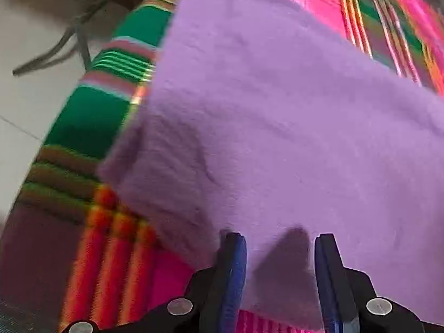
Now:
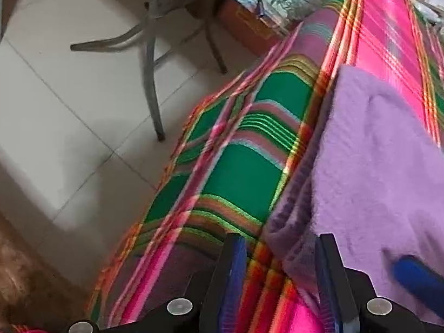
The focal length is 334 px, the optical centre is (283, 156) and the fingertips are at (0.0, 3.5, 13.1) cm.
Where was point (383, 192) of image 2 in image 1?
[261, 97]
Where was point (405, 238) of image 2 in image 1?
[311, 148]
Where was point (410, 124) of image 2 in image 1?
[294, 18]
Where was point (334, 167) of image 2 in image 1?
[177, 74]
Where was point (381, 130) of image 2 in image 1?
[248, 28]
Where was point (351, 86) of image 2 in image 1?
out of view
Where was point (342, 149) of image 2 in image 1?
[189, 54]
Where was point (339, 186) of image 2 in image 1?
[186, 94]
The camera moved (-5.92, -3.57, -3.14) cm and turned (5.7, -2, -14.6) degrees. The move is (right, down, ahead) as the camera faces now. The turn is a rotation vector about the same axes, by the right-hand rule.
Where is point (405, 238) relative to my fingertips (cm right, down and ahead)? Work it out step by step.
In image 1: (311, 148)
Lens distortion: too large to triangulate
Depth ≈ 18.4 cm
Right of the camera ≈ 7.2 cm
Down from the camera ≈ 4.8 cm
Offset = (right, down, depth) − fingertips = (7.2, 4.8, 18.4) − (0.0, 3.5, 13.1) = (7.2, 1.3, 5.3) cm
If I closed now, would that point be between the fingertips? no
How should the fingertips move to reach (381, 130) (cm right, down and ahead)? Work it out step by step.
In image 1: (248, 28)
Lens distortion: small
Corrected for the turn = (248, 28) rotated by (-5.7, 2, 14.6) degrees = (289, 62)
Parallax in x = 289 − 381 = -92 px
Pixels from centre = 289 − 283 = 6 px
Depth = (focal length × move right − pixels from centre × move ahead) ÷ parallax = (334 × (-5.92) − 6 × (-3.14)) ÷ (-92) = (-1977.28 − (-18.84)) ÷ (-92) = -1958.44 ÷ (-92) = 21.3 cm
Right of the camera ≈ 6.5 cm
Down from the camera ≈ -1.7 cm
Offset = (right, down, depth) − fingertips = (6.5, -1.7, 21.3) − (0.0, 3.5, 13.1) = (6.5, -5.2, 8.2) cm
If I closed now, would that point be between the fingertips? no
